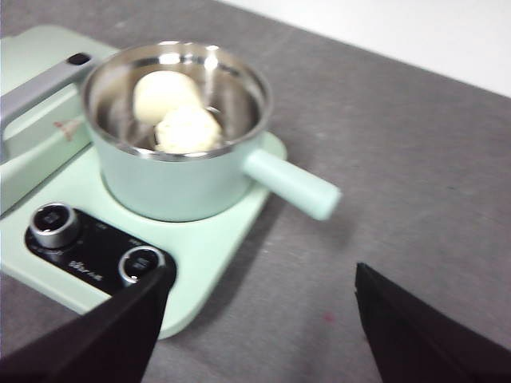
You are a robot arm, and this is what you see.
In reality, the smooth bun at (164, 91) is 1.6 in wide.
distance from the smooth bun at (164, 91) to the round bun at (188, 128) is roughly 2.0 in
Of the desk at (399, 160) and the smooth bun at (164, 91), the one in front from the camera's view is the smooth bun.
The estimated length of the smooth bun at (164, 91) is 2.4 in.
